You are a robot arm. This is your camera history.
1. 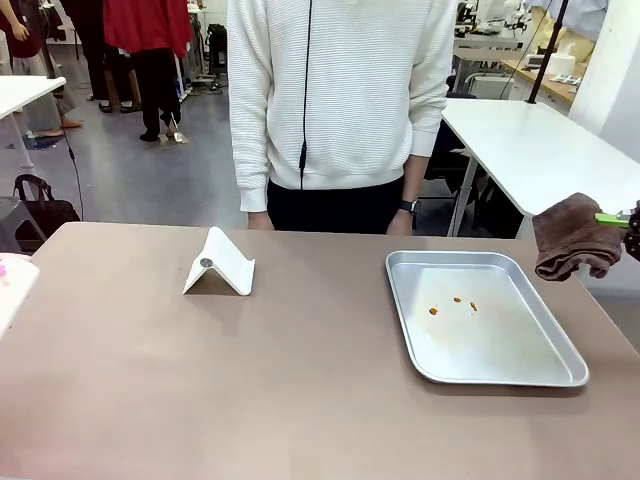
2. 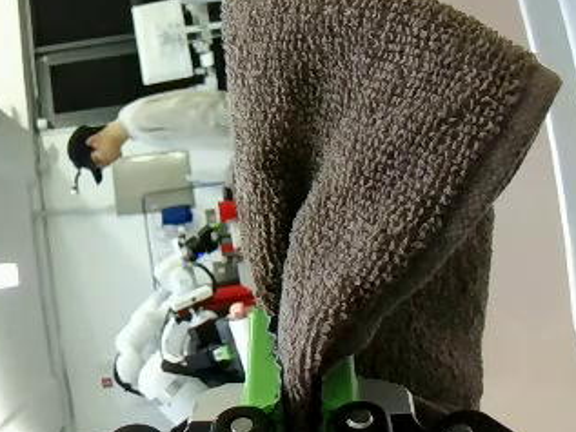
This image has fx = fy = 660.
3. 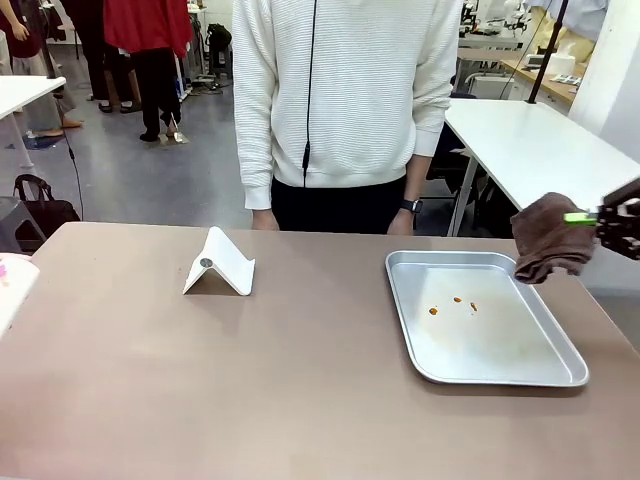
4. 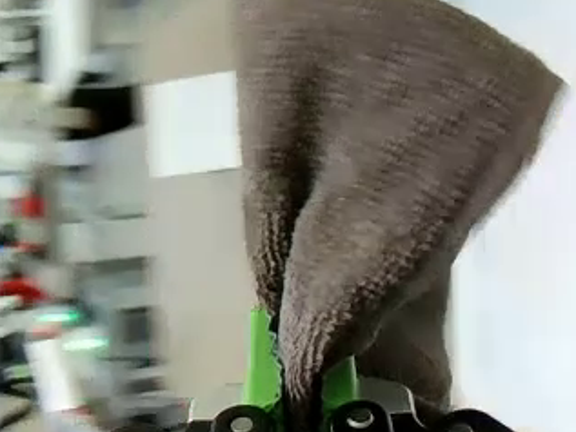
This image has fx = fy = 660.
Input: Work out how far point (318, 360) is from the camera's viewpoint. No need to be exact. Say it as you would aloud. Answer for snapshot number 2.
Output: Eleven centimetres.
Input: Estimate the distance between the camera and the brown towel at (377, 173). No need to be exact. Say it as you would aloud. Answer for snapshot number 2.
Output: Eleven centimetres.
